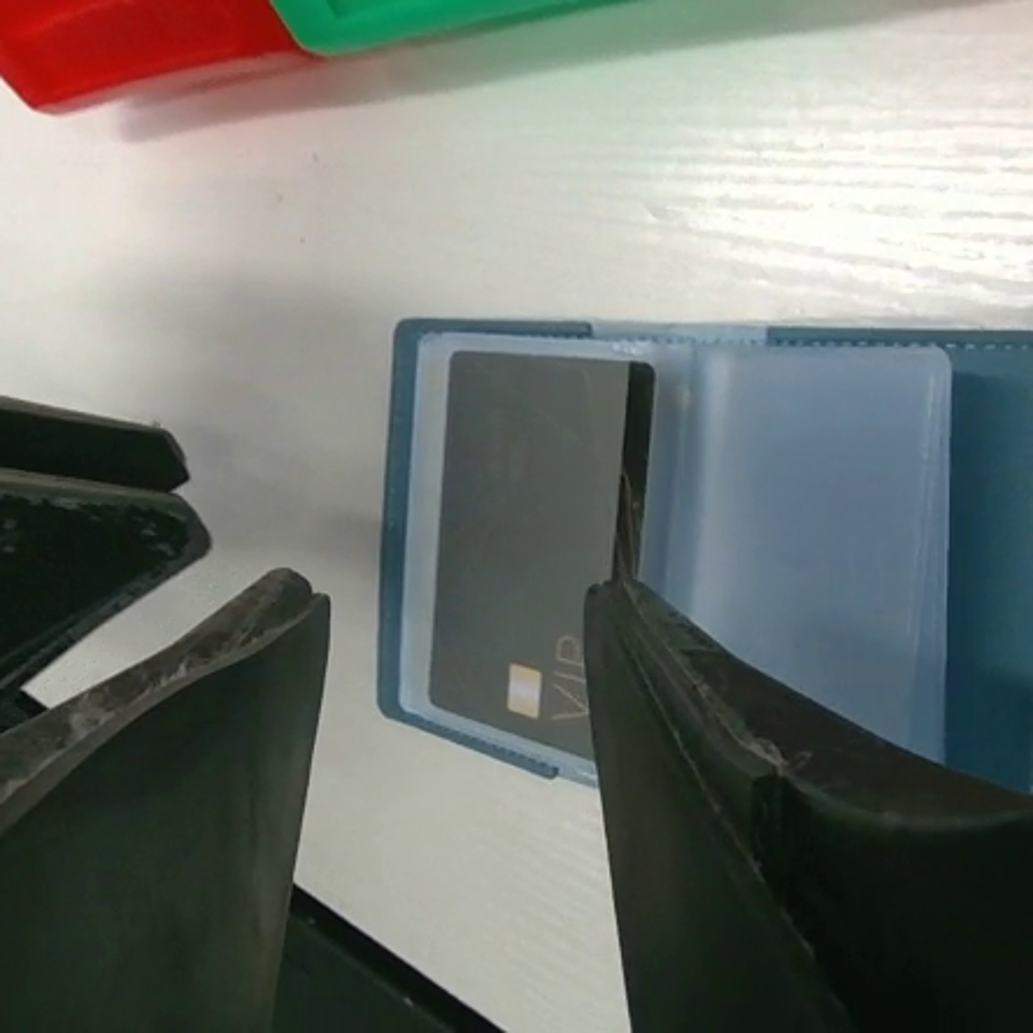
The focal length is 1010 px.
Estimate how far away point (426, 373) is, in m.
0.249
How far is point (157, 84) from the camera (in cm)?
27.1
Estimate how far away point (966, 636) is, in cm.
17.6
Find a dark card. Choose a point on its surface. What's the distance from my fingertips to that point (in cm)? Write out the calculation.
Where the fingertips would meet: pixel (449, 594), depth ≈ 14.9 cm
Dark card: pixel (545, 415), depth ≈ 22.2 cm
Forward = object depth − fingertip depth = 22.2 − 14.9 = 7.3 cm
Right of the fingertips ≈ 2.0 cm
Down from the fingertips ≈ -3.0 cm
Total distance = √(forward² + right² + down²) = √(7.3² + 2.0² + (-3.0)²) = 8.1 cm
